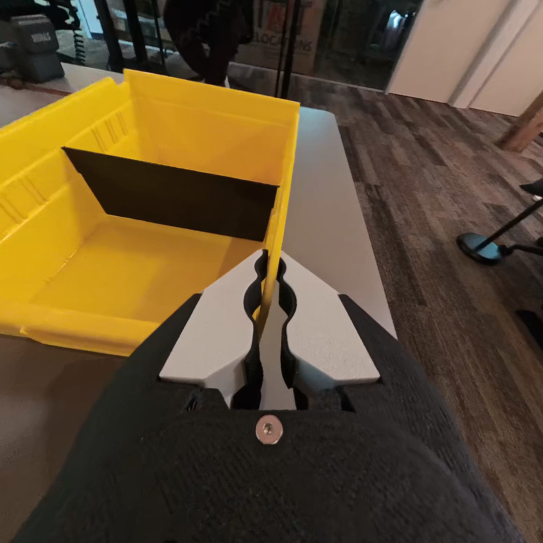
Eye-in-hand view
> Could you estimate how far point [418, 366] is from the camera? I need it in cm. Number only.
6.7
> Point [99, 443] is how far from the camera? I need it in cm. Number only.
5.2
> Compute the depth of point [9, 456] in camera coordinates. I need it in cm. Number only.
13.9
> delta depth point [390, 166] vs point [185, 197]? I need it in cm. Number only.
167.3
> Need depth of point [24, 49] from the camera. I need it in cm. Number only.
40.8
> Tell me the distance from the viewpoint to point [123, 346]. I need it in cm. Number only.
13.5
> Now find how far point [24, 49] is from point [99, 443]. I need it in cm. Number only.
69.3
